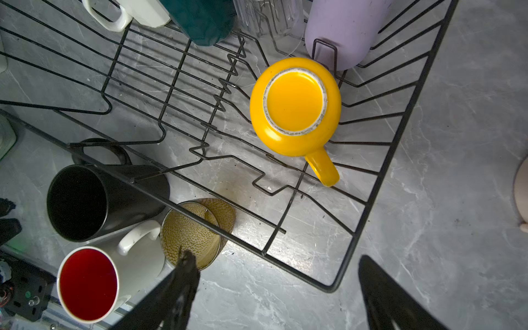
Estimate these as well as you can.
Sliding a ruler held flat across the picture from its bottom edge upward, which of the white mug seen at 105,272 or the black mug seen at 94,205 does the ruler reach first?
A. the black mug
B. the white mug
B. the white mug
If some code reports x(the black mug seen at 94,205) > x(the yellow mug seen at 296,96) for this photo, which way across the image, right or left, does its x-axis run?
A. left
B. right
A. left
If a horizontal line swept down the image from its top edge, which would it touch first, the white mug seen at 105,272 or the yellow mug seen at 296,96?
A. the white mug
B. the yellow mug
B. the yellow mug
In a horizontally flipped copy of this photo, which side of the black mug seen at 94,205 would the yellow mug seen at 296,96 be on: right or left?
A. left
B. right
A. left
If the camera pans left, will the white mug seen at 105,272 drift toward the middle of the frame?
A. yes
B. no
A. yes
